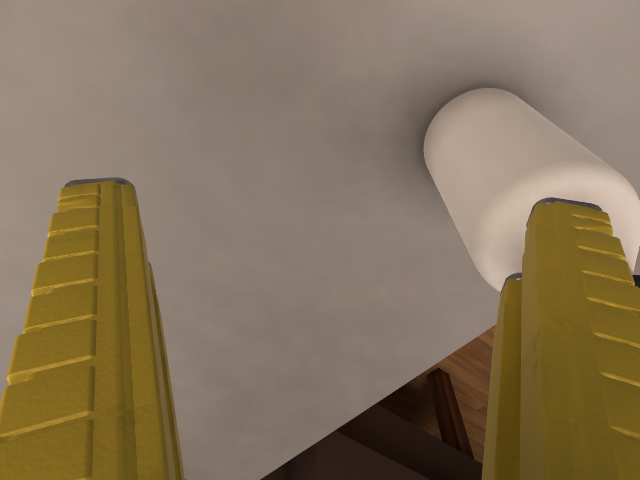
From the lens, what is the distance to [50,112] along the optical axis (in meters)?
0.276

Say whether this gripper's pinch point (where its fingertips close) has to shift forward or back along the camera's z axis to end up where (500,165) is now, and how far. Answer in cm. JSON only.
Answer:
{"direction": "forward", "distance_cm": 4.2}

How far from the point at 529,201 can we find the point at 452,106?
4.40 inches

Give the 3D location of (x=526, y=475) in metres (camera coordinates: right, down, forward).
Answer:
(0.034, 0.039, 0.071)

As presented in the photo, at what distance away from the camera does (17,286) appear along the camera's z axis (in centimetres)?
35.7

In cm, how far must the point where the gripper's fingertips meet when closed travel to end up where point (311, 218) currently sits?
17.4

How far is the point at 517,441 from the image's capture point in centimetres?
9.8

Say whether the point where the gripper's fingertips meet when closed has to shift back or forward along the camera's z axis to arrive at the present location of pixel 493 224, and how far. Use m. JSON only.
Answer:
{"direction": "forward", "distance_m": 0.031}

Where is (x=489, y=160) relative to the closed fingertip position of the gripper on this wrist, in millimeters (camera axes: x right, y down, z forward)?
(73, -37, 50)

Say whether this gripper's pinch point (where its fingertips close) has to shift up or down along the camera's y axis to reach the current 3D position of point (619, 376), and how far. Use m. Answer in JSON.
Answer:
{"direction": "down", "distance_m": 0.023}

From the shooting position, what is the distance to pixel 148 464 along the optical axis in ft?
0.198

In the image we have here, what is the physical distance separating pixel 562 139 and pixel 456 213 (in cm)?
5.6

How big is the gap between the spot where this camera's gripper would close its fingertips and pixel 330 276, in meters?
0.206

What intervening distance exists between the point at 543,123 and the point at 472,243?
7.3 centimetres

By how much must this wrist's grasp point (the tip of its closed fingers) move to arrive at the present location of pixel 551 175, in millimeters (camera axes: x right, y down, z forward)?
(86, -26, 21)

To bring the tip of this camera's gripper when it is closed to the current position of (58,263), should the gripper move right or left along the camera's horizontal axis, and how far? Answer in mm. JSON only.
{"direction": "left", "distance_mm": 61}

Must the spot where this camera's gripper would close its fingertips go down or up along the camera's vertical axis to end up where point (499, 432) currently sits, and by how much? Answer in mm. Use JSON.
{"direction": "down", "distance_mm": 44}

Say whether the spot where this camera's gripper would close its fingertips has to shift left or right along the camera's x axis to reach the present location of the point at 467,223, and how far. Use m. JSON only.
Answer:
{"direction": "right", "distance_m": 0.063}

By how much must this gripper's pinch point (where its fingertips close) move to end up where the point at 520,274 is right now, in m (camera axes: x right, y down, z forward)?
(0.066, 0.011, 0.003)

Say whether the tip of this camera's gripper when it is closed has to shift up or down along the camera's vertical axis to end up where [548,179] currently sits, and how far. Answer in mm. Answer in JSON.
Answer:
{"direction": "up", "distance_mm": 25}
